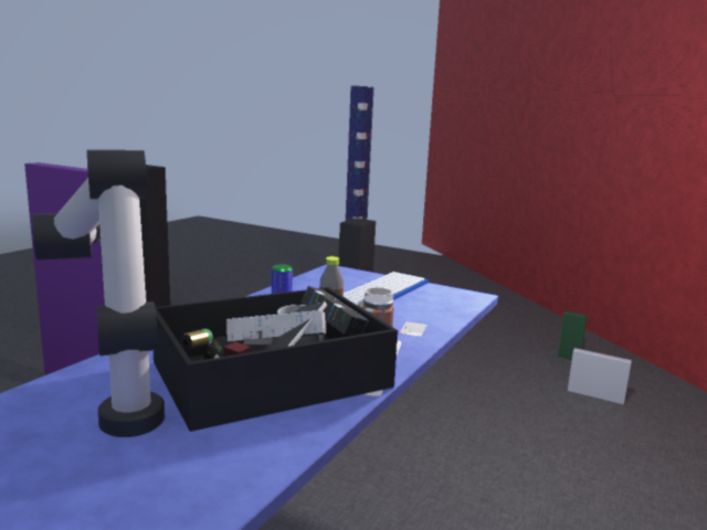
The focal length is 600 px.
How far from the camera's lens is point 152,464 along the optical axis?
907 millimetres

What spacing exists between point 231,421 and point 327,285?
495mm

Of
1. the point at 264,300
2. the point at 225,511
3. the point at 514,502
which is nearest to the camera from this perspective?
the point at 225,511

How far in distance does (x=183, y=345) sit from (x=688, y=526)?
77.00 inches

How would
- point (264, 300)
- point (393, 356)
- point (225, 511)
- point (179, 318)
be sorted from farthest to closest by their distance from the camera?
point (264, 300) > point (179, 318) > point (393, 356) > point (225, 511)

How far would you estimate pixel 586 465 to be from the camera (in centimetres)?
247.6

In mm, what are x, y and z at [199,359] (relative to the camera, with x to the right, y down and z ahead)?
(-323, 198, 1265)

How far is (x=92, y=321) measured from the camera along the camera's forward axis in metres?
2.72

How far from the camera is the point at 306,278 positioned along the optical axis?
6.215 feet

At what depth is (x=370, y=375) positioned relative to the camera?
1.15 metres

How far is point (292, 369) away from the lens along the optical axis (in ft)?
3.48

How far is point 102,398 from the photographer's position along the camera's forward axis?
1097 millimetres

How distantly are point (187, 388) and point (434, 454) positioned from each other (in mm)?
1742

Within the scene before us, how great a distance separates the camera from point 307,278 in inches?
74.60

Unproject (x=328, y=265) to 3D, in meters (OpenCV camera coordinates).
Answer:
(-0.060, 0.001, 1.454)

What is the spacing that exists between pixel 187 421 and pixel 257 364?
14.7 cm

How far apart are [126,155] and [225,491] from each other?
544 mm

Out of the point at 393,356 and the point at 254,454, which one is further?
the point at 393,356

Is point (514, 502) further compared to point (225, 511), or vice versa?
point (514, 502)

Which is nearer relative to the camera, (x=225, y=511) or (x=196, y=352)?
(x=225, y=511)

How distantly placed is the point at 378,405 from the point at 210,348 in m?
0.35

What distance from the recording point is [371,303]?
1337 millimetres

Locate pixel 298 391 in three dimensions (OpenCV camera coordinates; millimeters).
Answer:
(-98, 226, 1079)
